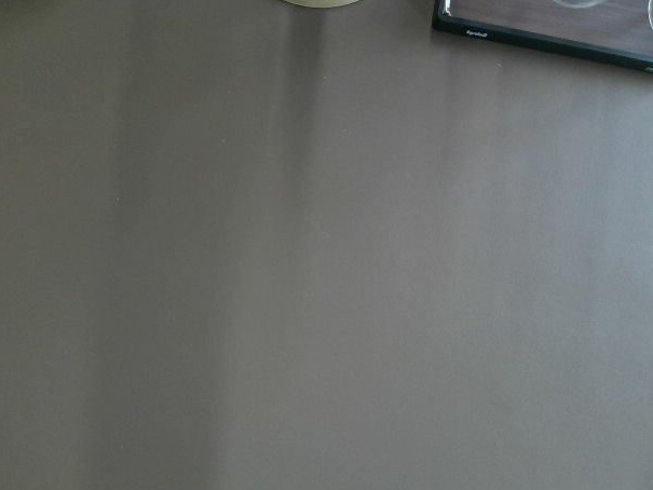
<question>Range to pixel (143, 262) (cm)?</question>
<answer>36 centimetres</answer>
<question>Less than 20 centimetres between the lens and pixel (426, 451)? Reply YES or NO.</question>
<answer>NO</answer>
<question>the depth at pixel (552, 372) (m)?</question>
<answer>0.38 metres</answer>
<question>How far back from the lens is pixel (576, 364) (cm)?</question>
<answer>38 centimetres</answer>
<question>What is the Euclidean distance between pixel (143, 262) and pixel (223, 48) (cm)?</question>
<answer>17 centimetres</answer>
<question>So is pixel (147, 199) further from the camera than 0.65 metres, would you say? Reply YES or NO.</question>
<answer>NO</answer>
